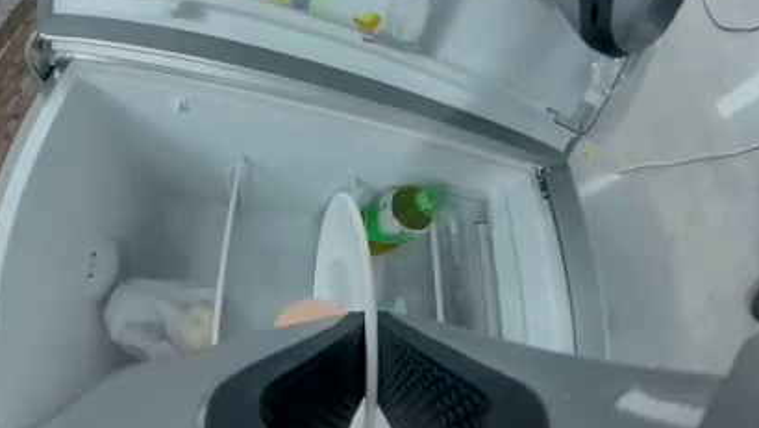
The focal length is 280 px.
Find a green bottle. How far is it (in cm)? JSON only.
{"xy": [400, 215], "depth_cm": 51.6}
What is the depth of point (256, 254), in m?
0.658
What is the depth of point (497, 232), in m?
0.553
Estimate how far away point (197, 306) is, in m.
0.428
